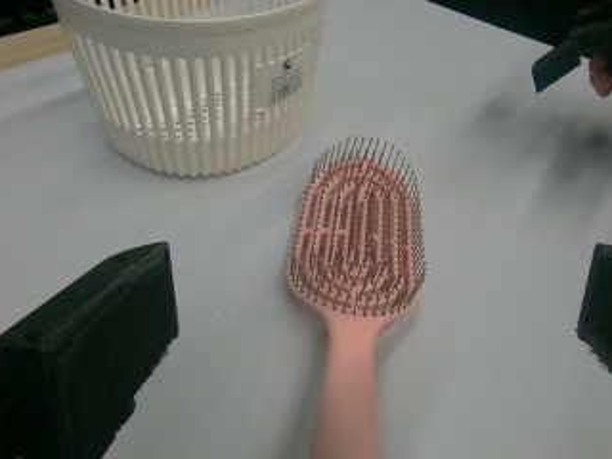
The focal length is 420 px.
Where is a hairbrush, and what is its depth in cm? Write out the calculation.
Location: (356, 276)
Endpoints: (299, 298), (417, 298)
Size in the image = 417 - 299 = 118 px
Actual size: about 6.2 cm
Depth = focal length * actual size / size in the image = 420 * 6.2 / 118 = 22.1 cm
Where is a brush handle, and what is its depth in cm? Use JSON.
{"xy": [345, 437], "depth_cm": 15.4}
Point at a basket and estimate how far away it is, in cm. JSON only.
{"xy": [197, 65], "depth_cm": 21.3}
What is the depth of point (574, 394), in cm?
20.6
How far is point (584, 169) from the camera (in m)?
0.343
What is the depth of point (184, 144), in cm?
24.2
